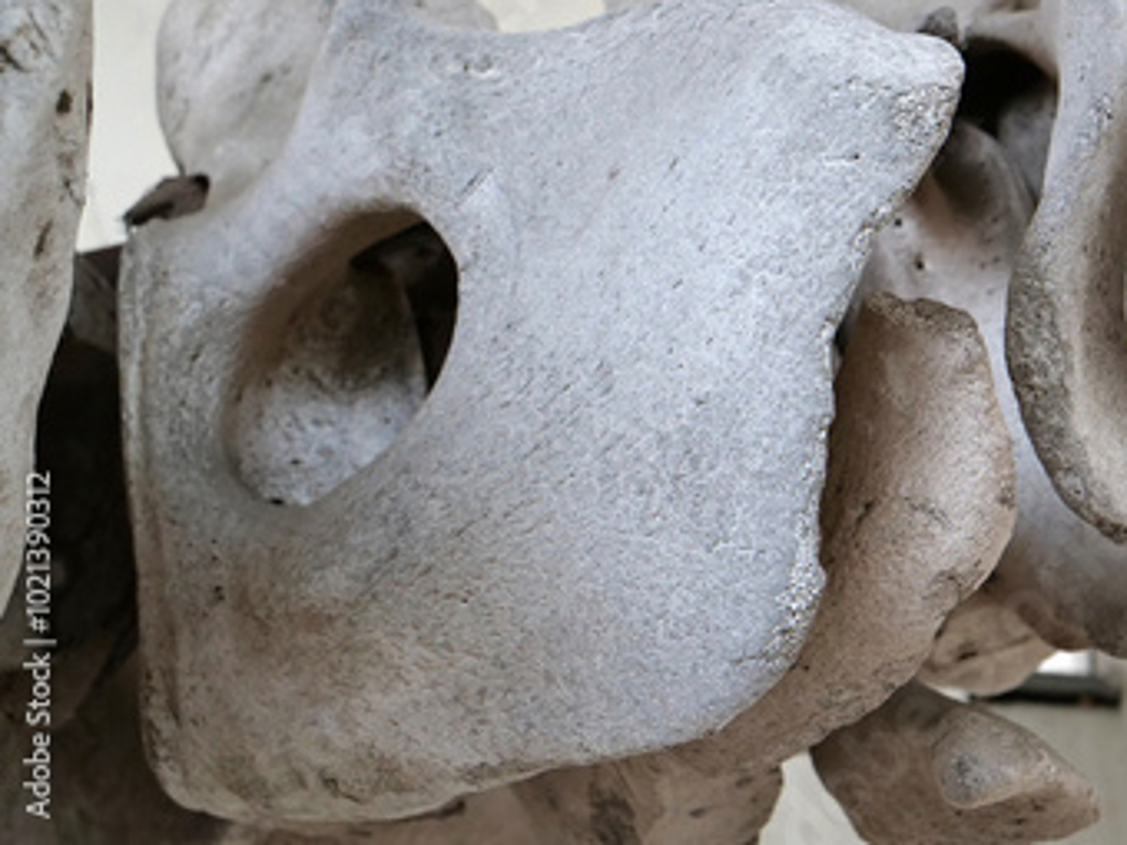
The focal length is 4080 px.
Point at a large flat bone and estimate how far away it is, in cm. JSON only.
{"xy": [568, 389], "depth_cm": 309.7}
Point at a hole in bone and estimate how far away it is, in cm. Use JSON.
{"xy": [343, 366], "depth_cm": 352.7}
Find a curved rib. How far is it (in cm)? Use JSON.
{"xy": [1088, 243], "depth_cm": 320.8}
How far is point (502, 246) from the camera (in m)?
3.21
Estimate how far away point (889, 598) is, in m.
3.14
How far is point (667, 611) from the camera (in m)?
3.01
